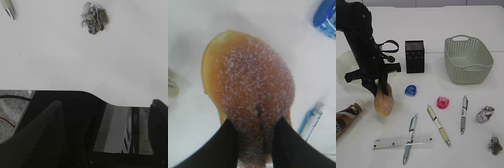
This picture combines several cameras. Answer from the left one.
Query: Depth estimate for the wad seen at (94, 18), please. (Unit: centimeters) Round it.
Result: Approx. 25 cm.
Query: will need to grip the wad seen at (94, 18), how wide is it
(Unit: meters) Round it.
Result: Approx. 0.04 m.
